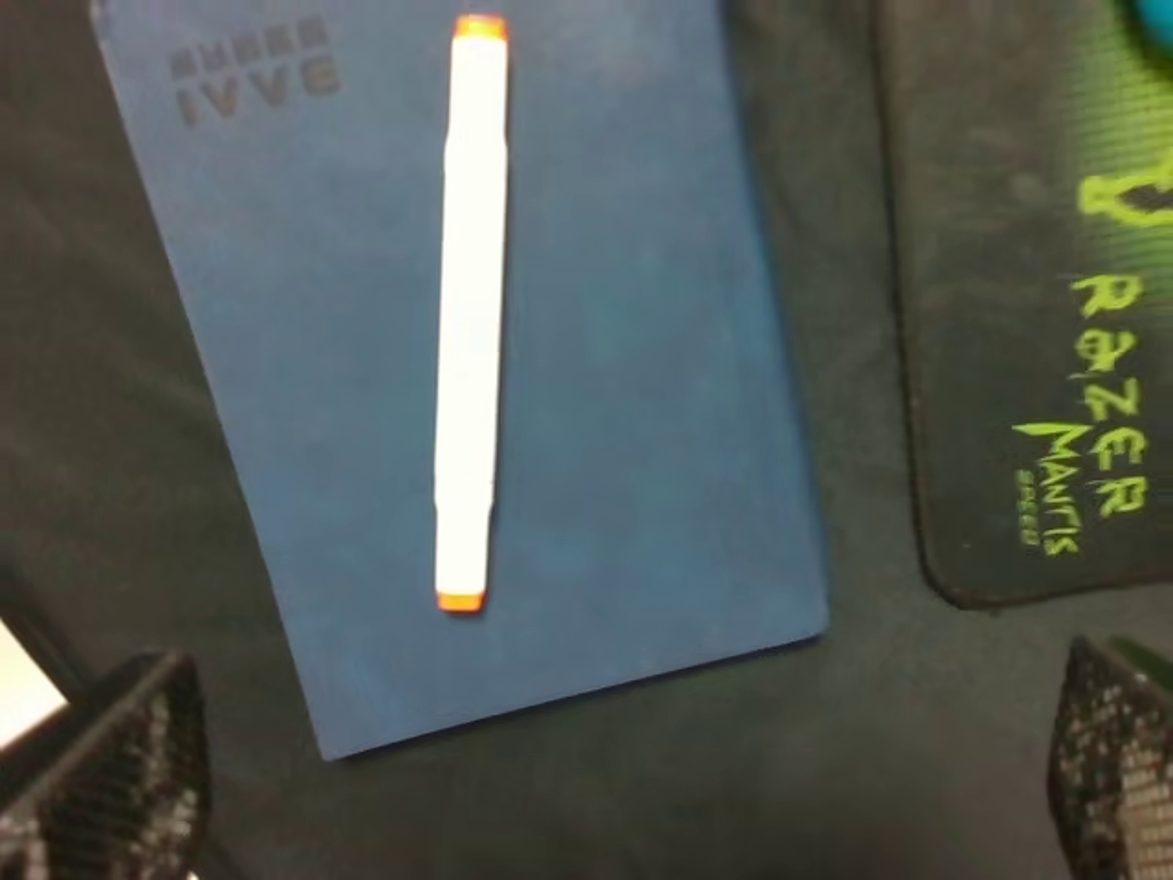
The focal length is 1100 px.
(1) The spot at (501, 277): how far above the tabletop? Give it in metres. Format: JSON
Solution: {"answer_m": 0.017}
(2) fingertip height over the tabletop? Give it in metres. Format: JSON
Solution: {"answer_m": 0.208}
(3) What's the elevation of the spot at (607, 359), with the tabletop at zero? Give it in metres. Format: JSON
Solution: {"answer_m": 0.015}
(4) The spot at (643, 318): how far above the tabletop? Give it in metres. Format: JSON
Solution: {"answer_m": 0.016}
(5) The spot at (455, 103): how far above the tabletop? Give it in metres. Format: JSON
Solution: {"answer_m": 0.018}
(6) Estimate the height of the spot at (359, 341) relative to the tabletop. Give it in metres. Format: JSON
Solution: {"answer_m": 0.015}
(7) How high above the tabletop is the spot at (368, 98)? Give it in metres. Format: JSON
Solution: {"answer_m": 0.015}
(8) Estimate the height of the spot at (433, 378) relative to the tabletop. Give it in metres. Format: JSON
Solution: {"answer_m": 0.016}
